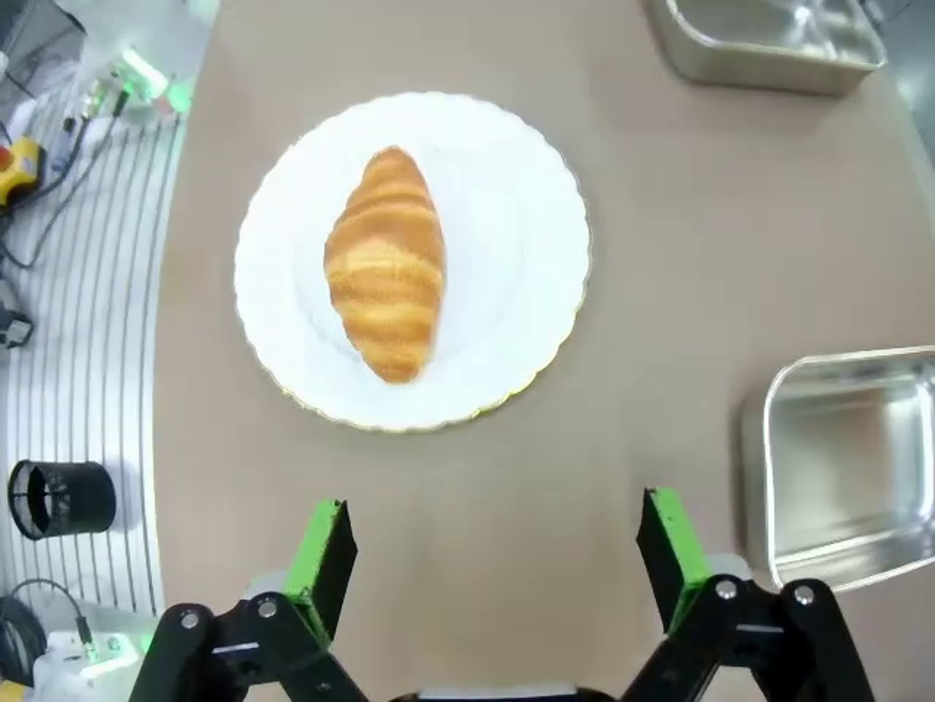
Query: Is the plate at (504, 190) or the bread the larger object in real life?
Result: The plate
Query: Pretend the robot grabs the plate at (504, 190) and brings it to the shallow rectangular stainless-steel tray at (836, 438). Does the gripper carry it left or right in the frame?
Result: Right
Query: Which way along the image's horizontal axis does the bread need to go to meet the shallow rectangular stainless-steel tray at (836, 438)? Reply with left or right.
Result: Right
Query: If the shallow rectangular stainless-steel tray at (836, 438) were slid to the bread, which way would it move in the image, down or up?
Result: Up
